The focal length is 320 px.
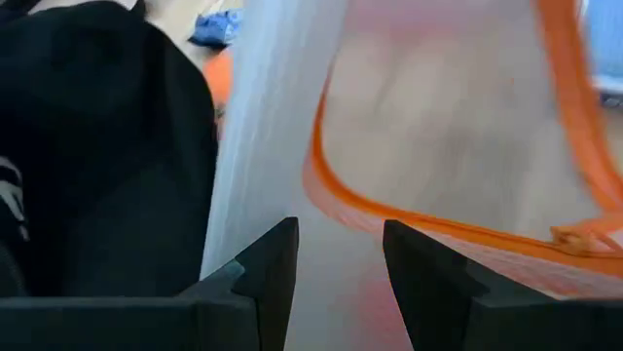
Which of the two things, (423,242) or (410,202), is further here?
(410,202)

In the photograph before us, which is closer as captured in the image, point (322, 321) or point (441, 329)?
point (441, 329)

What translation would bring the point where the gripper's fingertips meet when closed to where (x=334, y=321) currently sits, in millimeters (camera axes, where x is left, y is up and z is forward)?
(-1, -59, 62)

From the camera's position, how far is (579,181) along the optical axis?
0.180 metres

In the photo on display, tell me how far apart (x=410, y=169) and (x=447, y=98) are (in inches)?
2.40

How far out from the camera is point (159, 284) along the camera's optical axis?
0.475ft

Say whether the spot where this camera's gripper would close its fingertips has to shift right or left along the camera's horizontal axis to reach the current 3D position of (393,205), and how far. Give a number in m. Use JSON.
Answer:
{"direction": "right", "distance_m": 0.039}

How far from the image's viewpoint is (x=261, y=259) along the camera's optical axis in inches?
2.86

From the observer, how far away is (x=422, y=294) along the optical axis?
0.253 ft

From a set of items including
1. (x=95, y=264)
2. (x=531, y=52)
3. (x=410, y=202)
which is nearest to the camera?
(x=95, y=264)

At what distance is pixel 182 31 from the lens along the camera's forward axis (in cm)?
30.0

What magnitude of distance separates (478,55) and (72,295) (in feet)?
0.955

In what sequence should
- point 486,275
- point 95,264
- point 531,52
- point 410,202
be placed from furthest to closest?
point 531,52 → point 410,202 → point 95,264 → point 486,275

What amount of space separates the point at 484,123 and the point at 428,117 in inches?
1.38

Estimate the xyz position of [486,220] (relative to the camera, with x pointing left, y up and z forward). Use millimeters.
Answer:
(-99, -25, 180)

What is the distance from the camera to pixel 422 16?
0.836 ft

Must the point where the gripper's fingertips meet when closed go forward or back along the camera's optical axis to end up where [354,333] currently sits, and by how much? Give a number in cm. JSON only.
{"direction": "forward", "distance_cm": 5.8}

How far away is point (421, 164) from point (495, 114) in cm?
6.2

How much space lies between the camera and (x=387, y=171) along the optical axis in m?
0.204

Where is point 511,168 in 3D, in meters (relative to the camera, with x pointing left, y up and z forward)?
(-0.120, 0.006, 0.190)

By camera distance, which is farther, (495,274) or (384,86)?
(384,86)

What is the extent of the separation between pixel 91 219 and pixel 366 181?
166mm

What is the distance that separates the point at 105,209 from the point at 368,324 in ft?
0.541

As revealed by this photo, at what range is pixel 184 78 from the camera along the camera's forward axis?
19.8 centimetres

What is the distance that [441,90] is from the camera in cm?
22.2

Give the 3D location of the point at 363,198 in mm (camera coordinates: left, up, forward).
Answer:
(-31, -13, 199)

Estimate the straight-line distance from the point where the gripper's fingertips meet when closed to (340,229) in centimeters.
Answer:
8.5
